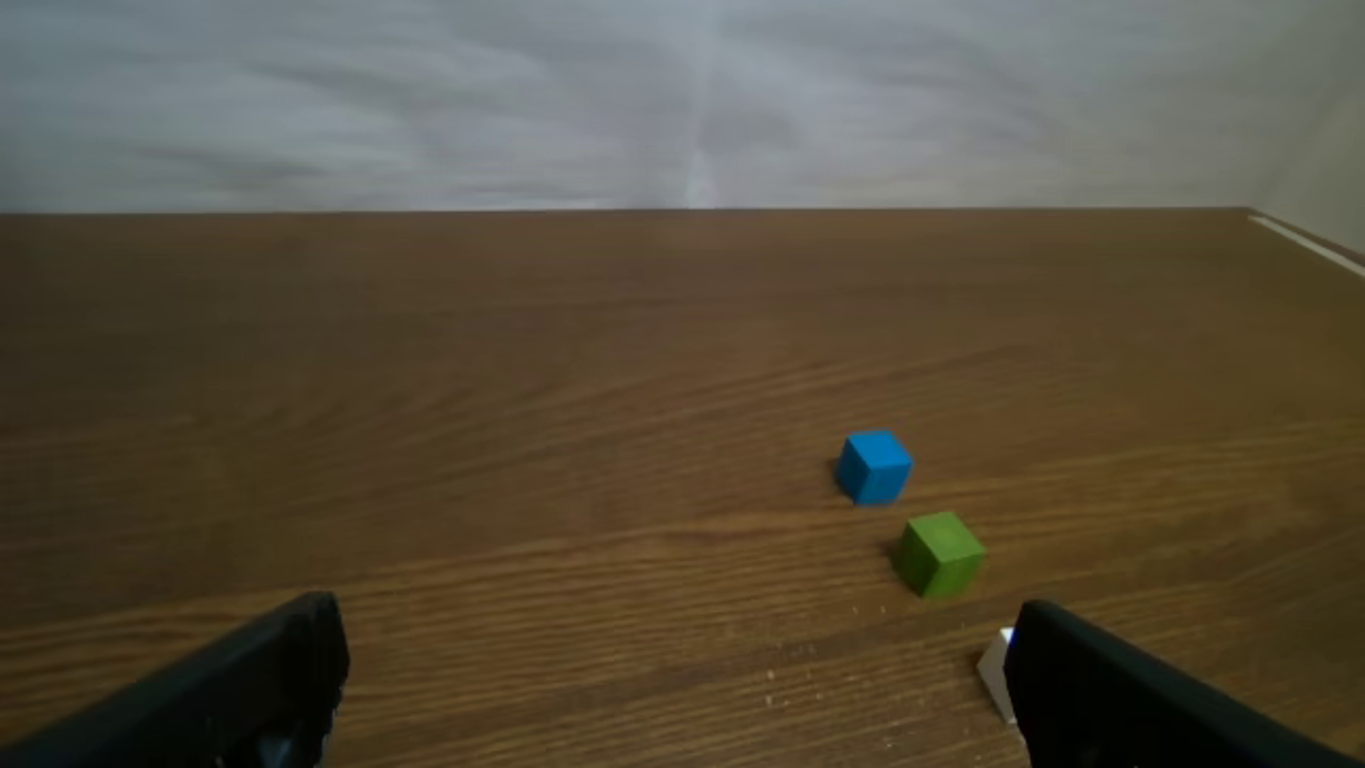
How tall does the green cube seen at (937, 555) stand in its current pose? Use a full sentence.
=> The green cube seen at (937, 555) rises 2.7 cm from the work surface.
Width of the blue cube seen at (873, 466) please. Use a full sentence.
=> The blue cube seen at (873, 466) is approximately 3.8 cm in width.
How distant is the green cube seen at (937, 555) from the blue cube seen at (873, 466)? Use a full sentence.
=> The distance separating the blue cube seen at (873, 466) and the green cube seen at (937, 555) is roughly 5.9 cm.
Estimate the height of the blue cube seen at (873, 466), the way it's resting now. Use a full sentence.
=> The blue cube seen at (873, 466) stands 2.6 cm high.
